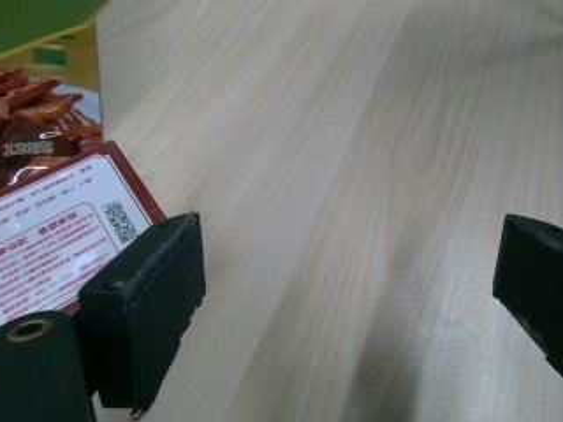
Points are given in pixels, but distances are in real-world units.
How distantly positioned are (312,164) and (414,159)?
47mm

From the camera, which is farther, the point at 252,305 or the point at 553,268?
the point at 252,305

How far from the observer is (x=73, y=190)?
139 millimetres

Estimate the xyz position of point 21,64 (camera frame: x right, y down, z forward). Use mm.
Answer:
(-130, -74, 204)

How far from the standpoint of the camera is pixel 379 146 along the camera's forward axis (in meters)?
0.176

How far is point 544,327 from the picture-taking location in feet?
0.241

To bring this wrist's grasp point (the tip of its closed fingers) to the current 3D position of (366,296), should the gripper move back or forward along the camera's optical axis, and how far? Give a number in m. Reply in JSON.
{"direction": "forward", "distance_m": 0.027}

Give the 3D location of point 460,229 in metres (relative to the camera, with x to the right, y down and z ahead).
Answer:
(0.074, 0.008, 0.152)

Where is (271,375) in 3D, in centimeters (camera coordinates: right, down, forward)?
(-0.3, 5.4, 12.6)

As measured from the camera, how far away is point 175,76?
0.678 ft

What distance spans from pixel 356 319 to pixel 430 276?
34 mm

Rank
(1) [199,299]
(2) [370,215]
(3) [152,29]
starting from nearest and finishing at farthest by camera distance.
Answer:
(1) [199,299]
(2) [370,215]
(3) [152,29]

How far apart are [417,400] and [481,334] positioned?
0.033 m

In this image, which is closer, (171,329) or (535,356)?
(171,329)

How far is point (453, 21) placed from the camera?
228 millimetres

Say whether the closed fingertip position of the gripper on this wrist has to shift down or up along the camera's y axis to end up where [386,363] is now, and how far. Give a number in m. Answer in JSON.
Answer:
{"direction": "down", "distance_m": 0.044}

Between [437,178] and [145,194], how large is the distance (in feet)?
0.395

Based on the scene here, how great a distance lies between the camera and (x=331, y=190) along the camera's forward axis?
0.164 m

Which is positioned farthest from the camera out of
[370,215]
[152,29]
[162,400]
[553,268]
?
[152,29]

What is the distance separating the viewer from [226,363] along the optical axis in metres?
0.129

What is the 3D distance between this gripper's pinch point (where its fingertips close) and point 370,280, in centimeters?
3.8

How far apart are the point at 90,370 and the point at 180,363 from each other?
0.226ft

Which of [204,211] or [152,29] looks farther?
[152,29]

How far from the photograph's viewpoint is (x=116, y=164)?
14.5 centimetres

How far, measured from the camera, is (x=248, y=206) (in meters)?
0.161

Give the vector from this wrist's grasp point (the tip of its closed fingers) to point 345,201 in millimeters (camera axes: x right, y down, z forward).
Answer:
(7, -12, 49)

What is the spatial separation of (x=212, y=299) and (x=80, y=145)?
97 mm
